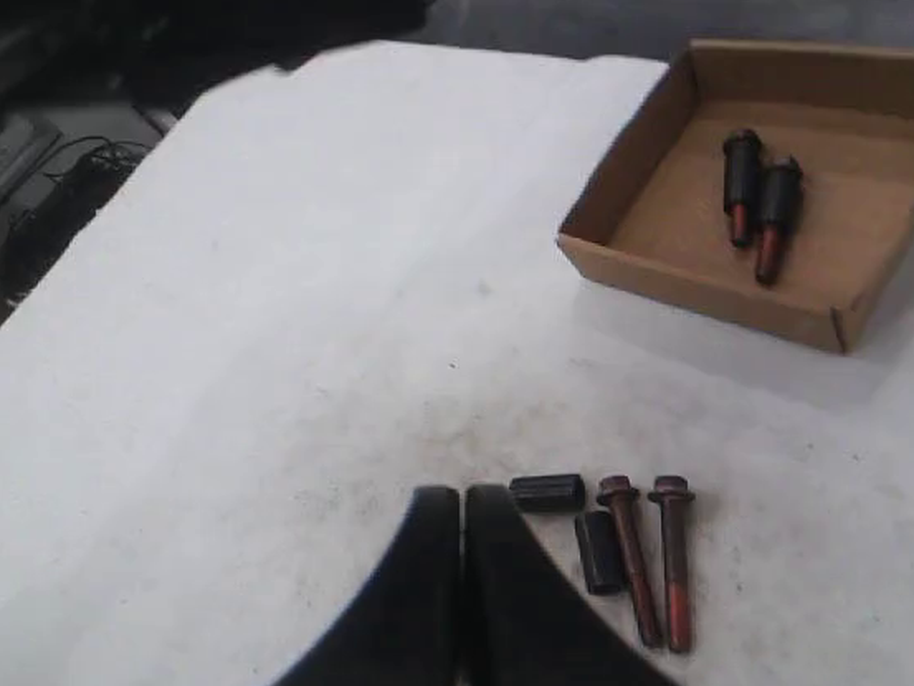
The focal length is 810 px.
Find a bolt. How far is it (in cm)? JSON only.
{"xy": [618, 496], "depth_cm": 37.6}
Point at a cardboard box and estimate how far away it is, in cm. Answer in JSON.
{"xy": [876, 121], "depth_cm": 43.5}
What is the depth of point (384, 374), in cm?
50.3
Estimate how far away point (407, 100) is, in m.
0.652
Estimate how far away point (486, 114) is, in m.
0.595
